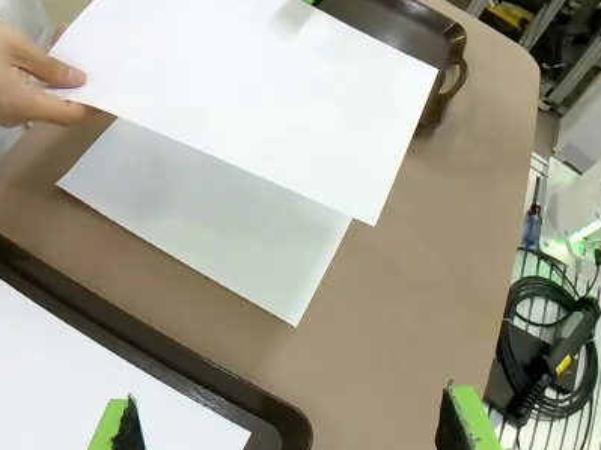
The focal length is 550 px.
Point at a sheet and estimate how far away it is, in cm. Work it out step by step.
Pixel: (253, 235)
Opposite edges: (90, 149), (323, 272)
Size in the image = sqrt((323 - 90)**2 + (272 - 149)**2) = 263 px
True size ~ 29.4 cm
Depth = focal length * true size / size in the image = 550 * 29.4 / 263 = 61.5 cm
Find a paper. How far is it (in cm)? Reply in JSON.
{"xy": [9, 393], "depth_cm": 44.4}
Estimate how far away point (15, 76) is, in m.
0.383
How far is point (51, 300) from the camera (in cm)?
49.5
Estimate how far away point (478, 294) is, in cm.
62.1
